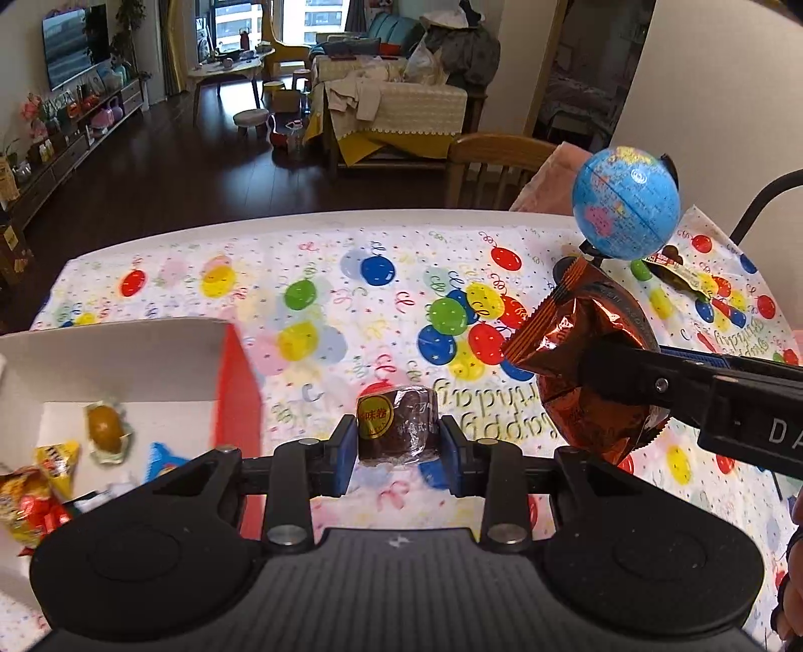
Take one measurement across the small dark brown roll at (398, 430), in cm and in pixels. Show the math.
Physical size ≈ 2.9 cm
Edge pixels: (396, 389), (400, 464)
Apparent size = √((400 − 396)² + (464 − 389)²) = 75 px
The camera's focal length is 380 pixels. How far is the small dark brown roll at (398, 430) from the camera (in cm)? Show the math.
Depth = focal length × physical size ÷ apparent size = 380 × 2.9 ÷ 75 = 14.7 cm
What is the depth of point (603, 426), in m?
0.142
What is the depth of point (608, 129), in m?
2.325
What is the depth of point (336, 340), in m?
0.372
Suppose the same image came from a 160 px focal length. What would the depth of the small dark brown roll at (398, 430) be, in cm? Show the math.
Depth = focal length × physical size ÷ apparent size = 160 × 2.9 ÷ 75 = 6.2 cm
